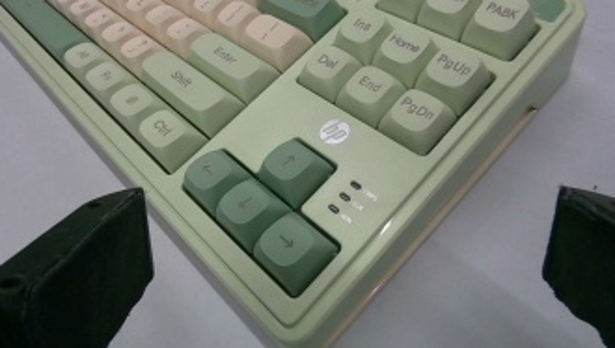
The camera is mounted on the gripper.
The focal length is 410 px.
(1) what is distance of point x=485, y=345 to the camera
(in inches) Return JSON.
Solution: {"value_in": 4.6}
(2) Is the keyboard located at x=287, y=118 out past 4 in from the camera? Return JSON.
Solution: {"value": true}
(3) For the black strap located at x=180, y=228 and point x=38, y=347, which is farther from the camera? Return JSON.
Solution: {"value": null}
